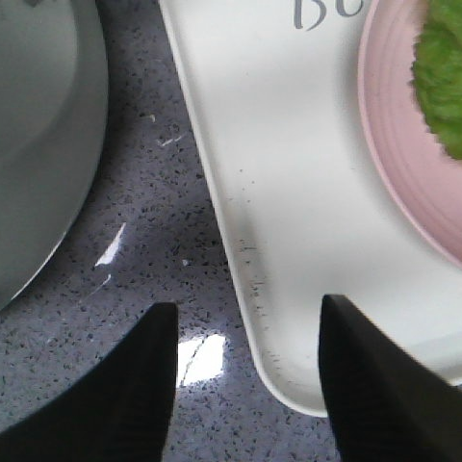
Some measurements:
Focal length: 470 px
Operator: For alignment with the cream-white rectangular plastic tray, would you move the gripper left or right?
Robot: Right.
